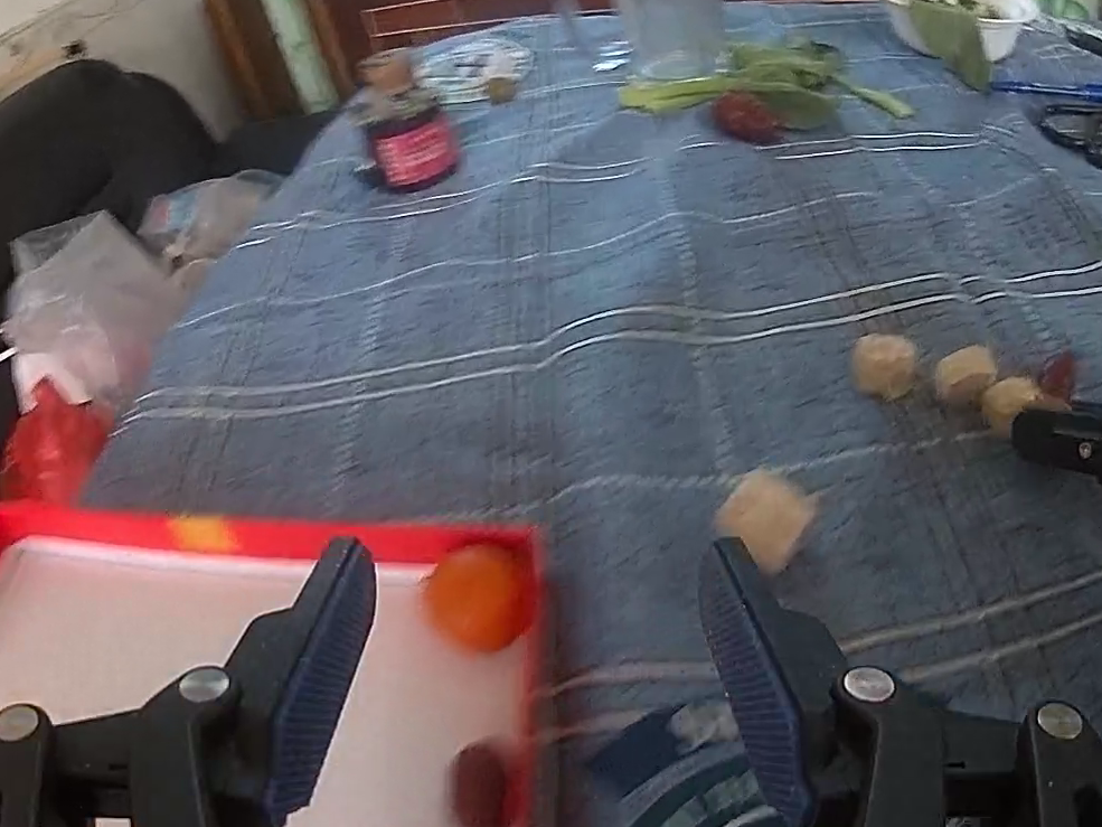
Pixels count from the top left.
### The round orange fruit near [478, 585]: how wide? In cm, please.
2.8 cm

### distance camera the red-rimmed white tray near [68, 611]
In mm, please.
225 mm

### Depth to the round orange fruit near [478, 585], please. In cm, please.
18.8 cm

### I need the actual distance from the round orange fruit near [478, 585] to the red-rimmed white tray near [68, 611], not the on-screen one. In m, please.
0.185 m

